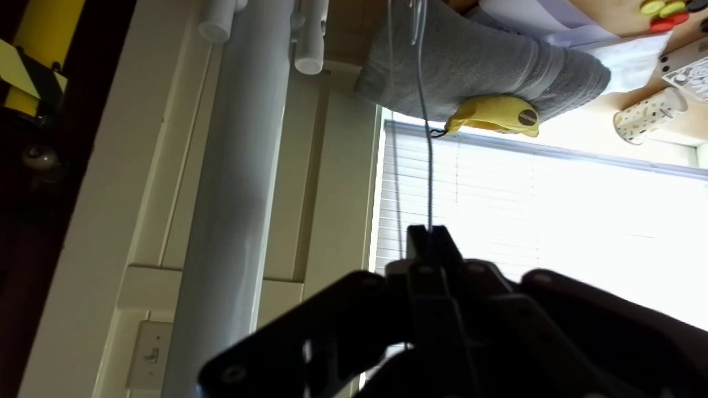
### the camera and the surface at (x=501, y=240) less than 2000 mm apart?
Yes.

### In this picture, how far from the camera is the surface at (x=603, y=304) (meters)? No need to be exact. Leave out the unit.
0.11

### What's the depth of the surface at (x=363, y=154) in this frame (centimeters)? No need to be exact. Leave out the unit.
86

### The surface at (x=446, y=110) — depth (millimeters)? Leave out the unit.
790

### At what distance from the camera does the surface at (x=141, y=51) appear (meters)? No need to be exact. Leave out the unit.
0.85

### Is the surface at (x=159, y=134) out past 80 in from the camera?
No.

